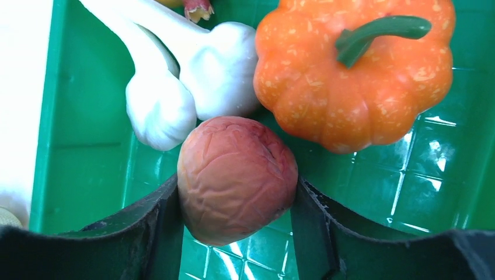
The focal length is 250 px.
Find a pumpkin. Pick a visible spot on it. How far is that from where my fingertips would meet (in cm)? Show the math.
Where the fingertips would meet: pixel (240, 176), depth ≈ 14.9 cm
Pumpkin: pixel (356, 75), depth ≈ 9.2 cm
Forward = object depth - fingertip depth = 9.2 - 14.9 = -5.7 cm
Right of the fingertips ≈ 4.4 cm
Down from the fingertips ≈ -4.5 cm
Total distance = sqrt(forward^2 + right^2 + down^2) = sqrt((-5.7)^2 + 4.4^2 + (-4.5)^2) = 8.5 cm
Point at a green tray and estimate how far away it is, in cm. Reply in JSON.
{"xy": [87, 169], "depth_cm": 16.8}
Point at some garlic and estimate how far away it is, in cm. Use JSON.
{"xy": [192, 75], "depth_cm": 15.2}
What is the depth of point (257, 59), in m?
0.14
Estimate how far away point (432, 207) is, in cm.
13.0
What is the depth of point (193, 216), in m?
0.11
